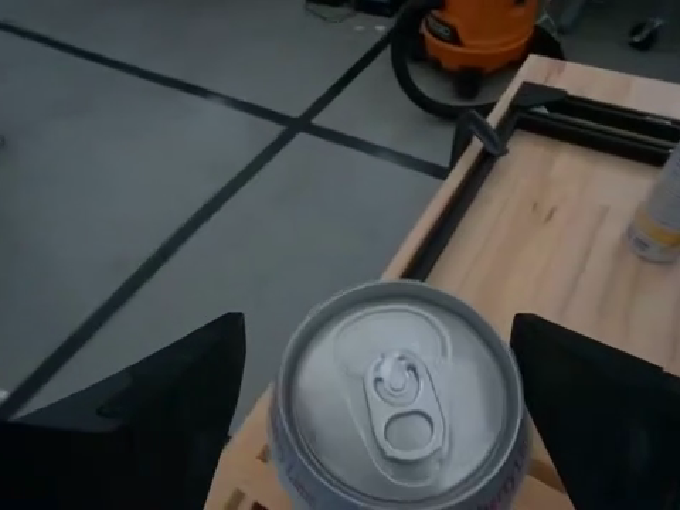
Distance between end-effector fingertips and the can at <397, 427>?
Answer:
1.0 in
